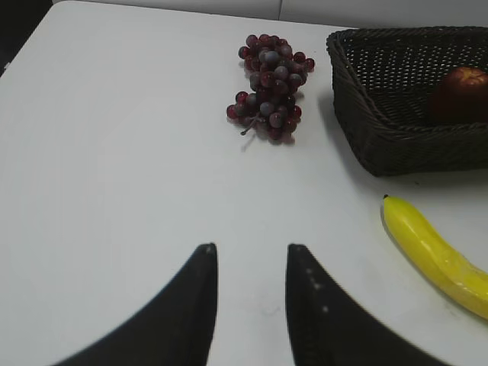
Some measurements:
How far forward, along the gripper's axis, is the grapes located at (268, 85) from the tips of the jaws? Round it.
14 inches
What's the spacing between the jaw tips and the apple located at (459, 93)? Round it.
17 inches
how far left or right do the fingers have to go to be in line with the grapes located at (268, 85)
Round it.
Right: 1 inch
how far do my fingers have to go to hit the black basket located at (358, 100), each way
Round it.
Right: 5 inches; up: 0 inches; forward: 12 inches
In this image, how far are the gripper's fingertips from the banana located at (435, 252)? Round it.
12 inches
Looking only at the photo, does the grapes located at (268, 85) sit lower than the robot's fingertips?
No
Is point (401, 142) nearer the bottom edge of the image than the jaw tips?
No
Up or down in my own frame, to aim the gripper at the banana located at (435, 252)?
Down
